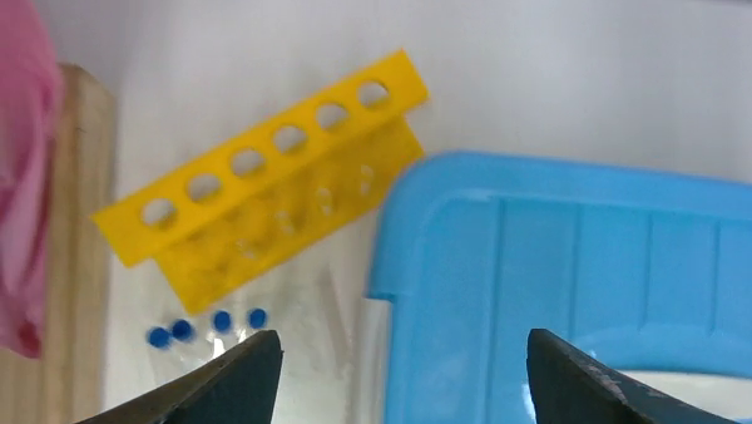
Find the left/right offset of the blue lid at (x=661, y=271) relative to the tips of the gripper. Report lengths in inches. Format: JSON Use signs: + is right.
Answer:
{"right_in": 5.4}
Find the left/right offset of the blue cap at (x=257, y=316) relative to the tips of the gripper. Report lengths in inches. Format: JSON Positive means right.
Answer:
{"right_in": -3.8}
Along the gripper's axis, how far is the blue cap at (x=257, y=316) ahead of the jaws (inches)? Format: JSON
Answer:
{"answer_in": 4.2}
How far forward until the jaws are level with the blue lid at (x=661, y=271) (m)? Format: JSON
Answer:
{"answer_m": 0.087}
